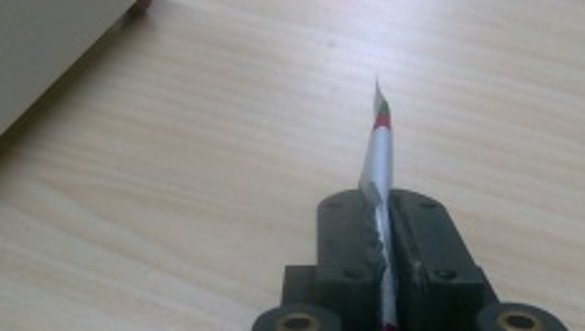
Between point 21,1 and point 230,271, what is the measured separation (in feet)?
0.339

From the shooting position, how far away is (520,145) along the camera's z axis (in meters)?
0.216

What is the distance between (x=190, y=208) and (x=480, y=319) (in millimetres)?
131

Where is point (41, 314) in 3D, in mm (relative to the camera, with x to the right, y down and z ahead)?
(-72, 43, 159)

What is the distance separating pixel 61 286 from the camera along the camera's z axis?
0.165 metres

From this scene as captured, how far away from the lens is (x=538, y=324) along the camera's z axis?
68mm

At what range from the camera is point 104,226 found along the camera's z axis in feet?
0.590

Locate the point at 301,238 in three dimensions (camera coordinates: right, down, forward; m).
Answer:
(0.003, 0.024, 0.181)

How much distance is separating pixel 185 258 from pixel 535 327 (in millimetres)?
124

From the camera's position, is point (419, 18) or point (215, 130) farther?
point (419, 18)

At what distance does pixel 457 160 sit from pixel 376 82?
52 mm

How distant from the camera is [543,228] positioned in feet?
0.618

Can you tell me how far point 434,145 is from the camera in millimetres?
213

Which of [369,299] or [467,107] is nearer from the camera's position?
[369,299]

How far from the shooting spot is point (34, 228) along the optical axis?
0.178 m

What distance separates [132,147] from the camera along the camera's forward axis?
0.203 m

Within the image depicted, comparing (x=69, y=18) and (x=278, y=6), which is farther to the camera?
(x=278, y=6)
